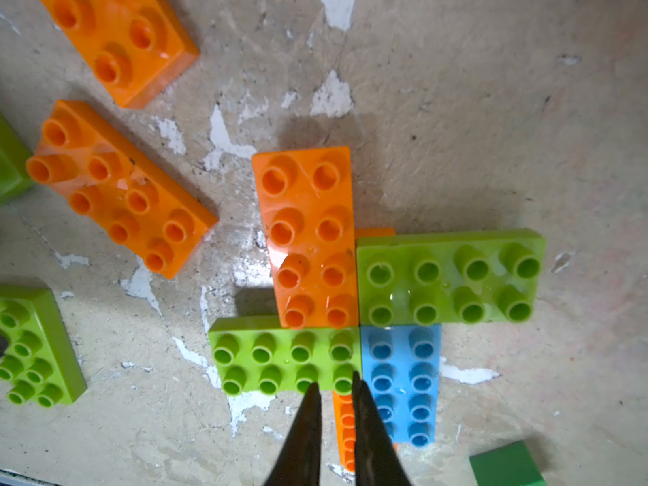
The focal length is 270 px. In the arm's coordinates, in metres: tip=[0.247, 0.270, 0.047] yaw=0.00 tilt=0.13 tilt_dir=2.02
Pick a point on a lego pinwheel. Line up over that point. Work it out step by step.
Lego pinwheel: at (401, 379)
Where the gripper would land: (338, 361)
Offset right in the picture ~ 0.027 m
Offset up in the picture ~ -0.011 m
Picture right, in the arm's axes = (cos(yaw), sin(yaw)) = (cos(0.00), sin(0.00)) = (1.000, 0.000)
Picture up, in the arm's axes = (-sin(yaw), cos(yaw)) = (0.000, 1.000)
Move = offset right * picture right + offset up * picture up = 0.027 * (1.000, 0.000) + (-0.011) * (0.000, 1.000) = (0.027, -0.011) m
Goal = tip + move = (0.247, 0.270) + (0.027, -0.011) = (0.274, 0.259) m
Distance to move = sqrt(0.027**2 + (-0.011)**2) = 0.029 m
Lined up before moving (within 0.02 m)? 0.029 >= 0.02, so no
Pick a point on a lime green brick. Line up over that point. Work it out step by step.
Lime green brick: at (284, 358)
Where the gripper would land: (338, 361)
Offset right in the picture ~ -0.023 m
Offset up in the picture ~ -0.003 m
Picture right, in the arm's axes = (cos(yaw), sin(yaw)) = (cos(0.00), sin(0.00)) = (1.000, 0.000)
Picture up, in the arm's axes = (-sin(yaw), cos(yaw)) = (0.000, 1.000)
Move = offset right * picture right + offset up * picture up = -0.023 * (1.000, 0.000) + (-0.003) * (0.000, 1.000) = (-0.023, -0.003) m
Goal = tip + move = (0.247, 0.270) + (-0.023, -0.003) = (0.224, 0.267) m
Distance to move = sqrt((-0.023)**2 + (-0.003)**2) = 0.023 m
Lined up before moving (within 0.02 m)? 0.023 >= 0.02, so no
